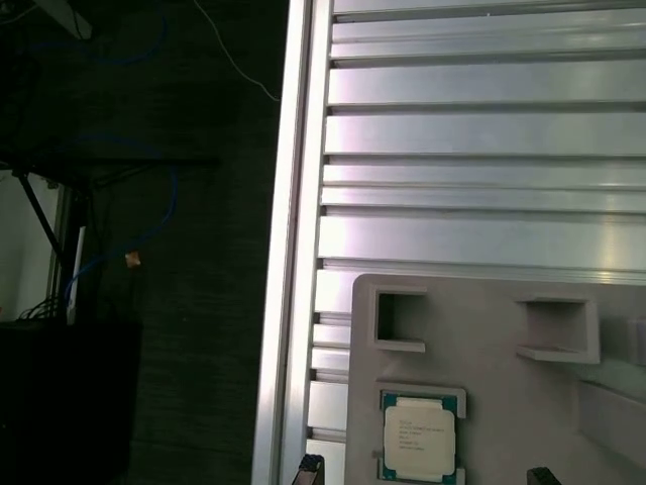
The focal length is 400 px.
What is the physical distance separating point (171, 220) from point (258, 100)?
43.9cm

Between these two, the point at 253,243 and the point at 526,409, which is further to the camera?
the point at 253,243

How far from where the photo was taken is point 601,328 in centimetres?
25.5

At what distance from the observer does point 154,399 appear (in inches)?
44.05

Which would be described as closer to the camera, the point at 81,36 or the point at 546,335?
the point at 546,335

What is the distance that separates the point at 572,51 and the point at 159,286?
1.11 m

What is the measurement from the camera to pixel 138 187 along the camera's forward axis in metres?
1.19

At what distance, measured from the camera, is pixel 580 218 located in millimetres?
275

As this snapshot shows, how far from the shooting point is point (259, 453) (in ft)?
0.93

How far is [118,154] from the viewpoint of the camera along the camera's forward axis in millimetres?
1202

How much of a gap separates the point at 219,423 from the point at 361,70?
1.05 metres

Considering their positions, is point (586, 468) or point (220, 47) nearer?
point (586, 468)

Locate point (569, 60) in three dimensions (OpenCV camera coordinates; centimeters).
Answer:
(17.7, -13.5, 28.4)

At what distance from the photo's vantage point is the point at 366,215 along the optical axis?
29.0 cm

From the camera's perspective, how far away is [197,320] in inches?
44.40

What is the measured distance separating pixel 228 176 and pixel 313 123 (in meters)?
0.91

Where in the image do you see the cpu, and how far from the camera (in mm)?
[417,437], 252 mm

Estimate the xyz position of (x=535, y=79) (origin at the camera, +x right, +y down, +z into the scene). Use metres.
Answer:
(0.153, -0.121, 0.285)
